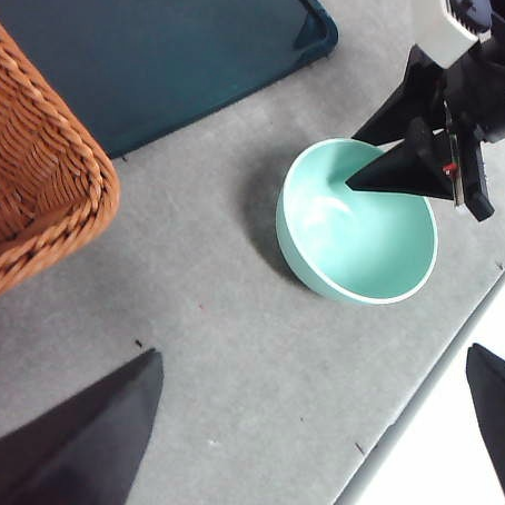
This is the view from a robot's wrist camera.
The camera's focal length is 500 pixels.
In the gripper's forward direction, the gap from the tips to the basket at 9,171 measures 0.174 meters.
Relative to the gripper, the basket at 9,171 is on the left.
